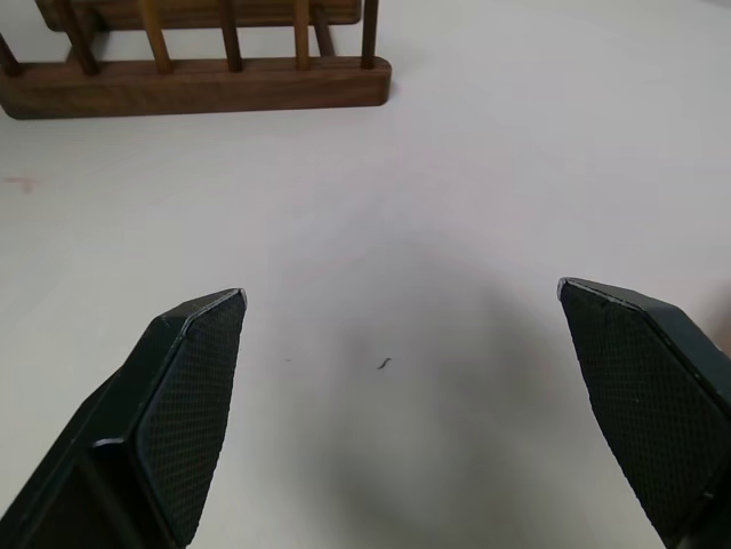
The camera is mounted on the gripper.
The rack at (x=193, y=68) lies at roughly 246 millimeters from the camera.
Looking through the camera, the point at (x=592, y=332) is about 89 millimeters away.
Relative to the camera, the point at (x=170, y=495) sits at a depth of 63 millimeters.
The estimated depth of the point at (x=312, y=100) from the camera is 254 millimeters.
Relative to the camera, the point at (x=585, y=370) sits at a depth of 93 millimeters.
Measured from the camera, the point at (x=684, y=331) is 69 millimeters away.
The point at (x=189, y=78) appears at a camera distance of 242 millimeters.
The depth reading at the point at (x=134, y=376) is 63 millimeters.
